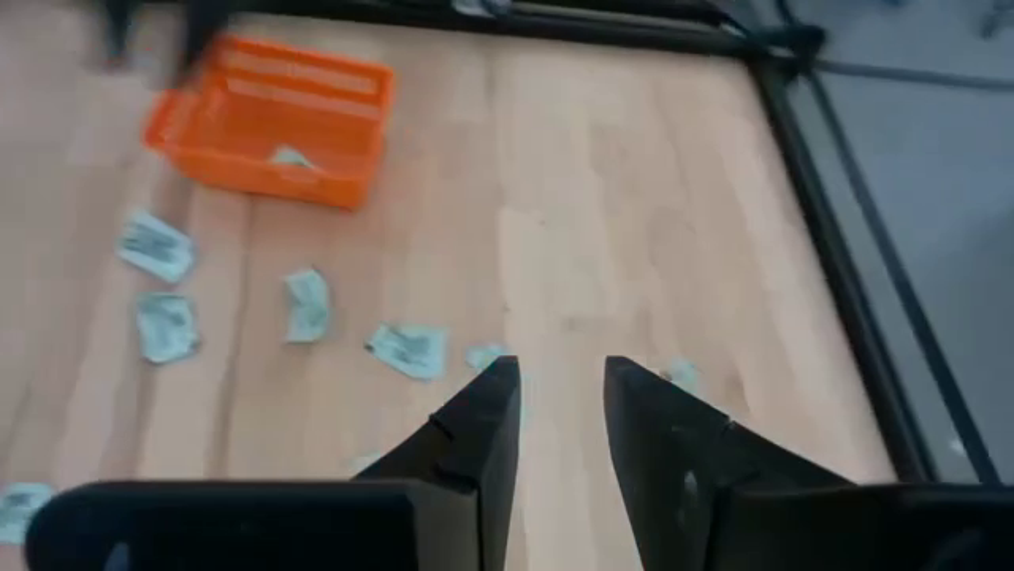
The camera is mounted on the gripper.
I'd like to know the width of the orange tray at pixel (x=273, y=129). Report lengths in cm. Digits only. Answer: 15.2
